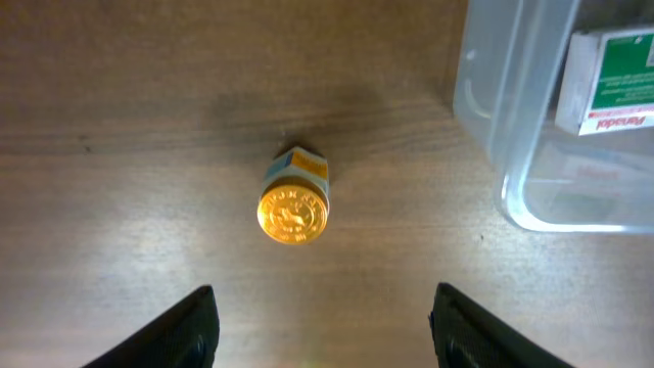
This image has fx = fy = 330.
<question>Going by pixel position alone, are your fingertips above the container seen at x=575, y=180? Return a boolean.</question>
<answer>false</answer>
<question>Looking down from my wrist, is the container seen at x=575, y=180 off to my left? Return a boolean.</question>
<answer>false</answer>
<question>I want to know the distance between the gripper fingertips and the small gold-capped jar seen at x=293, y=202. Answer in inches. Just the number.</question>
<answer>3.6</answer>
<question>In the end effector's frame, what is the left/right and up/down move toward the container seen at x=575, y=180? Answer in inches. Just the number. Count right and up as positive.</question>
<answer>[6.8, -1.0]</answer>
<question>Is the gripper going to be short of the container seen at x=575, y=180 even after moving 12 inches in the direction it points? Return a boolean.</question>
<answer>false</answer>
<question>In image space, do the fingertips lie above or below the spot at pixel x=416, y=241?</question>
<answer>below</answer>
